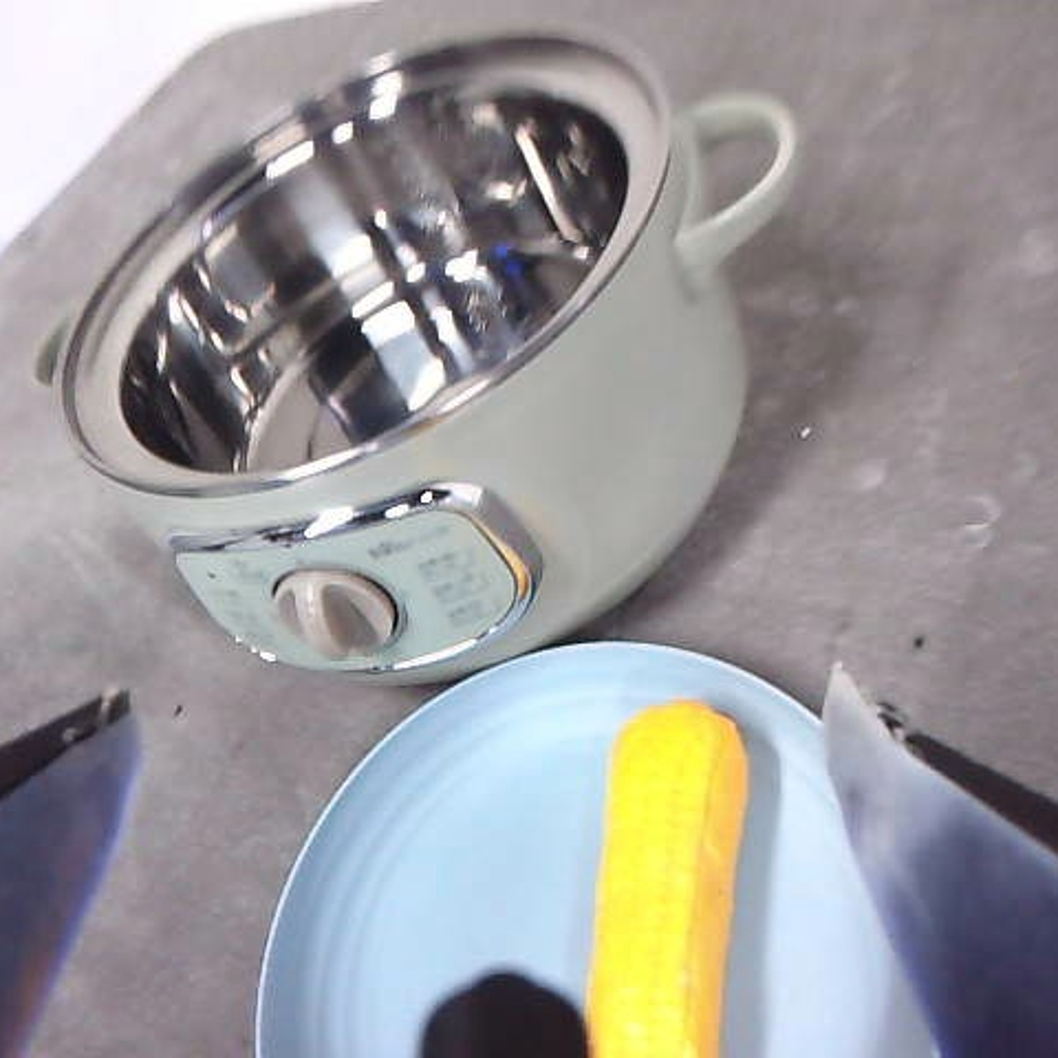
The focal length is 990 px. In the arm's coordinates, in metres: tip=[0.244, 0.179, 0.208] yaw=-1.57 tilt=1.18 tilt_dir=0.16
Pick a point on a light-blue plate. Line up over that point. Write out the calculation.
Light-blue plate: pixel (444, 871)
Going straight down, the gripper lands: below the image
Gap right in the image ≈ -0.085 m
Gap up in the image ≈ 0.076 m
Image right, in the arm's axes = (cos(yaw), sin(yaw)) = (cos(-1.57), sin(-1.57)) = (0.001, -1.000)
Image up, in the arm's axes = (-sin(yaw), cos(yaw)) = (1.000, 0.001)
Move = gap right × image right + gap up × image up = -0.085 × (0.001, -1.000) + 0.076 × (1.000, 0.001) = (0.076, 0.085) m
New position = tip + move = (0.244, 0.179) + (0.076, 0.085) = (0.320, 0.264) m
Distance to move = √(0.076² + 0.085²) = 0.114 m
Lined up already (within 0.02 m)? 0.114 ≥ 0.02, so no
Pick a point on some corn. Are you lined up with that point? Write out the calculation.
Corn: pixel (675, 814)
Going straight down, the gripper lands: below the image
Gap right in the image ≈ 0.000 m
Gap up in the image ≈ 0.064 m
Image right, in the arm's axes = (cos(yaw), sin(yaw)) = (cos(-1.57), sin(-1.57)) = (0.001, -1.000)
Image up, in the arm's axes = (-sin(yaw), cos(yaw)) = (1.000, 0.001)
Move = gap right × image right + gap up × image up = 0.000 × (0.001, -1.000) + 0.064 × (1.000, 0.001) = (0.064, 0.000) m
New position = tip + move = (0.244, 0.179) + (0.064, 0.000) = (0.308, 0.179) m
Distance to move = √(0.064² + 0.000²) = 0.064 m
Lined up (within 0.02 m)? 0.064 ≥ 0.02, so no
